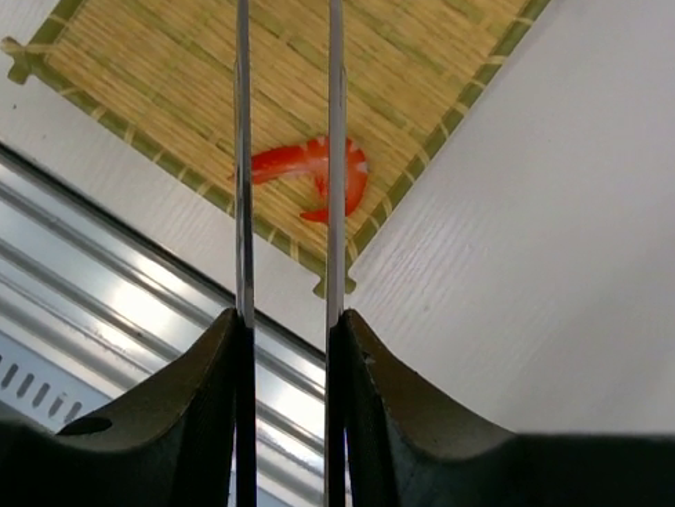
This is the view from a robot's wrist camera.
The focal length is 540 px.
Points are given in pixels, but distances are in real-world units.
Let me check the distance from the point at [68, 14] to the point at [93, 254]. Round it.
The direct distance between the point at [68, 14] and the point at [93, 254] works out to 13 centimetres.
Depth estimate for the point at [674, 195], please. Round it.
The estimated depth of the point at [674, 195] from the camera is 33 centimetres.
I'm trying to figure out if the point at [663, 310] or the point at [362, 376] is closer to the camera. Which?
Comparing the point at [663, 310] and the point at [362, 376], the smaller distance from the camera belongs to the point at [362, 376].
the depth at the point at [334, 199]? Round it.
The depth of the point at [334, 199] is 30 centimetres.
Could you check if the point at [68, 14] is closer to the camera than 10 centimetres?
No.
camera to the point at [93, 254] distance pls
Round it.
Seen from the camera, the point at [93, 254] lies at a depth of 31 centimetres.
